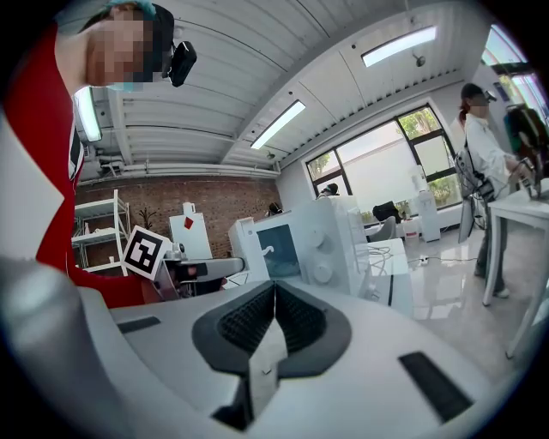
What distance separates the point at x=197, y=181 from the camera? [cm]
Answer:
Roughly 250 centimeters
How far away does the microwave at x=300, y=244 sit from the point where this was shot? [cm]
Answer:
Roughly 30 centimeters
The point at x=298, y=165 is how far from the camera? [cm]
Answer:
Roughly 345 centimeters
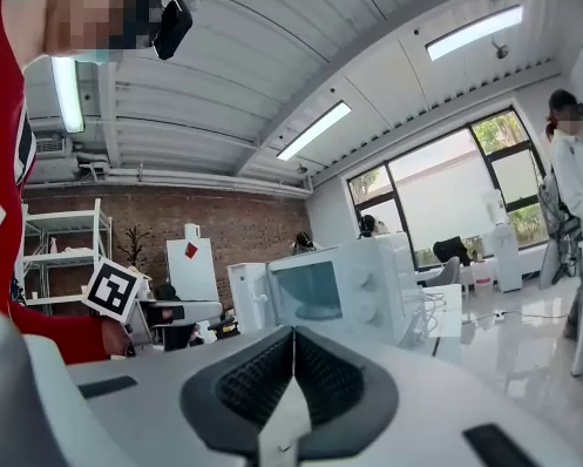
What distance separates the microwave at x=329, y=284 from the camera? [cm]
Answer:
Roughly 45 centimeters
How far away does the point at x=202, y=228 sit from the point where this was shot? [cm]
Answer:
Roughly 262 centimeters
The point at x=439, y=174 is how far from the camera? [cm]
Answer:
Roughly 240 centimeters
